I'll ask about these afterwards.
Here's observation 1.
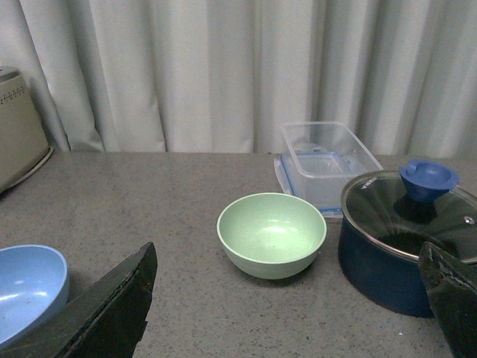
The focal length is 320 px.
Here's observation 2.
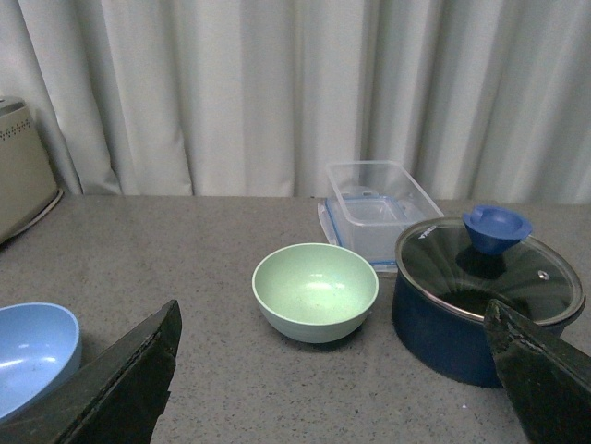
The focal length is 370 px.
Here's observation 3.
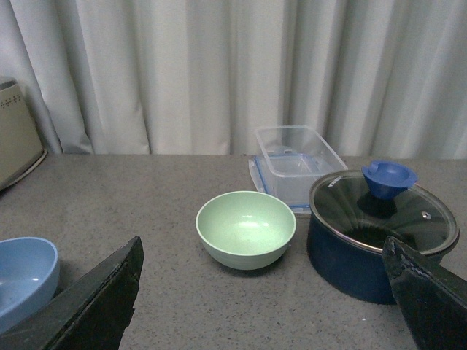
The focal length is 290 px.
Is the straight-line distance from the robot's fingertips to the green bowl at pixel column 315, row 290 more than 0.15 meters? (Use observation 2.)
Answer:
Yep
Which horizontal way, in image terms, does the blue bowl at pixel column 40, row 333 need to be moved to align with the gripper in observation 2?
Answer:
Right
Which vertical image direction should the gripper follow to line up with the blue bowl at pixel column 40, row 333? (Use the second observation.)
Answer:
Down
